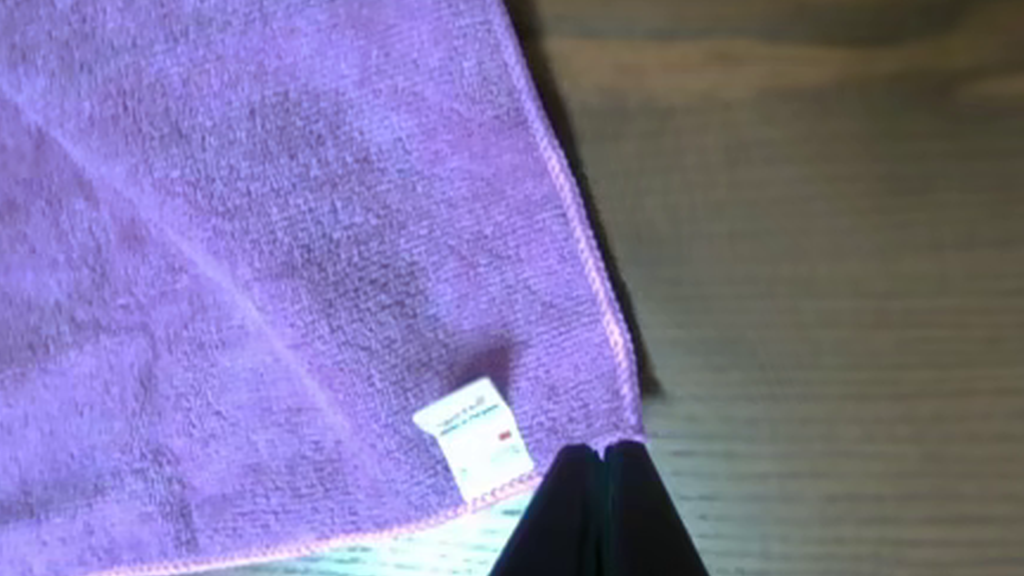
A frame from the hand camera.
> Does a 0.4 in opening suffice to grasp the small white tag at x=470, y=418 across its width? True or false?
false
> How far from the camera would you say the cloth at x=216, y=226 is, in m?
roughly 0.194 m
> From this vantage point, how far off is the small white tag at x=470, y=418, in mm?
roughly 202 mm
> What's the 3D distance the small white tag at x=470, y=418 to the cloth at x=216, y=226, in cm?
roughly 8.1 cm
